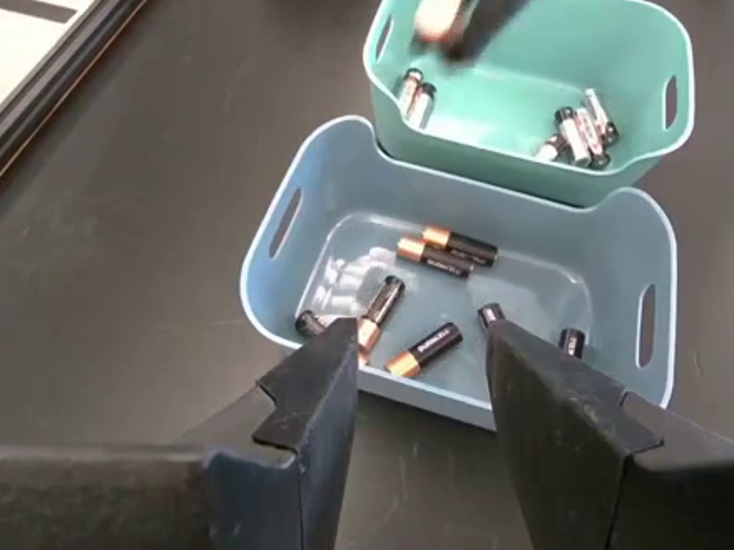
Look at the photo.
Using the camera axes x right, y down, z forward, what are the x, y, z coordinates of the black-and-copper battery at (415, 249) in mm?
(26, -3, 338)

